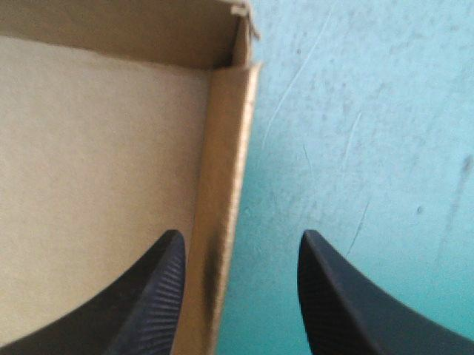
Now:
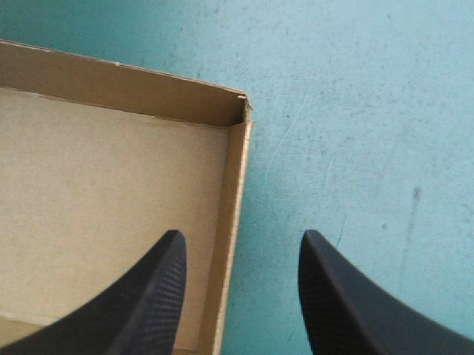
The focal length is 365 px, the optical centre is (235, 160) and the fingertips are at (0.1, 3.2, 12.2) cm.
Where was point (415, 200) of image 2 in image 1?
[464, 173]
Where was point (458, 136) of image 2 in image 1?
out of view
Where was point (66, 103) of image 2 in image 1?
out of view
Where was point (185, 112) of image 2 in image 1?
[143, 45]
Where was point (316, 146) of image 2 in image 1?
[337, 99]
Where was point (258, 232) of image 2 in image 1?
[251, 221]
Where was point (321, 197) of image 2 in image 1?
[338, 172]
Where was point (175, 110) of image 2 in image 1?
[126, 42]
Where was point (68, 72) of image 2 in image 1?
out of view
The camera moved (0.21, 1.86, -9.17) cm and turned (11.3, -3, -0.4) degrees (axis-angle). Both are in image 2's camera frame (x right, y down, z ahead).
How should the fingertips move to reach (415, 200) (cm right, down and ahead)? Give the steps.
Same point in image 1: (464, 173)
Lens distortion: small
Without the rotation = (464, 173) rotated by (-11.3, 3, 0.4) degrees = (498, 250)
Parallax in x = 498 − 415 = 83 px
Pixels from centre = 498 − 235 = 263 px
Depth = (focal length × move right − pixels from centre × move ahead) / parallax = (365 × 0.21 − 263 × (-9.17)) / 83 = (76.65 − (-2411.71)) / 83 = 2488.36 / 83 = 30.0 cm
Right of the camera ≈ 14.6 cm
Down from the camera ≈ 3.2 cm
Offset = (right, down, depth) − fingertips = (14.6, 3.2, 30.0) − (0.1, 3.2, 12.2) = (14.5, 0.0, 17.8) cm
Between the fingers? no
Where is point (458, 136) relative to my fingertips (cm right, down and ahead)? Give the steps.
Same point in image 1: out of view, so can't triangulate
Depth by eye ≈ 30.0 cm
Right of the camera ≈ 18.1 cm
Down from the camera ≈ -1.9 cm
Offset = (right, down, depth) − fingertips = (18.1, -1.9, 30.0) − (0.1, 3.2, 12.2) = (18.0, -5.1, 17.8) cm
Between the fingers? no
